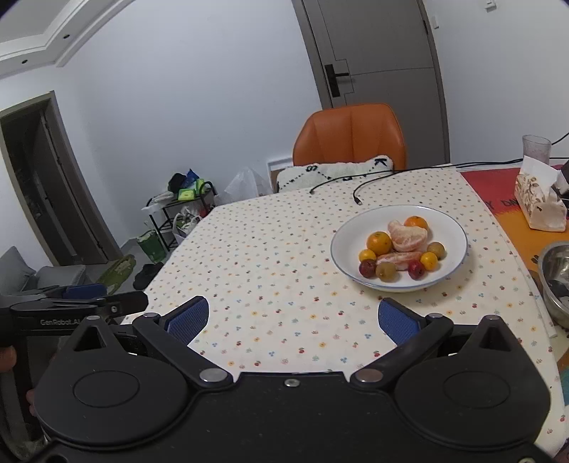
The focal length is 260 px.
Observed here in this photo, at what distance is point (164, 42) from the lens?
1.491m

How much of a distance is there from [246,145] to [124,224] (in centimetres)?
173.1

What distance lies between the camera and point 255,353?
31.0 cm

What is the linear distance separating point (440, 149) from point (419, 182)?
4.742 ft

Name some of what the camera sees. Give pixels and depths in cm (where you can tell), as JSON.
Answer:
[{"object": "tablecloth", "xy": [267, 256], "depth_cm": 49.2}, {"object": "plate", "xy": [452, 232], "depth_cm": 35.9}, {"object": "tissue box", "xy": [539, 201]}, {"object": "fruits", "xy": [402, 248], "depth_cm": 36.9}]

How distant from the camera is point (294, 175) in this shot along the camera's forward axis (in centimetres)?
105.0

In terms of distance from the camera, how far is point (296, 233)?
53.7 cm

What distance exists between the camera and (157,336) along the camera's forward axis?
72mm

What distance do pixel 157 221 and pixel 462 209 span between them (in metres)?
2.366

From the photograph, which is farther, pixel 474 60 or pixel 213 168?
pixel 213 168

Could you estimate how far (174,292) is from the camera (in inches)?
18.42

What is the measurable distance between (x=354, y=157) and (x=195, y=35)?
1.571 meters

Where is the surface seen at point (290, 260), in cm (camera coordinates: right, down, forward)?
(-0.4, 4.3, 46.6)

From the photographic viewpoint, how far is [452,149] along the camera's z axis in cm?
157.5

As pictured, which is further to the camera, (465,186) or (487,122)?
(487,122)

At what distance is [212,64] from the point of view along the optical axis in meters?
1.589

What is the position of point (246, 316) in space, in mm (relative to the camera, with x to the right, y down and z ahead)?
(-68, 118, 373)

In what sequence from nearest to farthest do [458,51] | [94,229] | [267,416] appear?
[267,416] → [458,51] → [94,229]
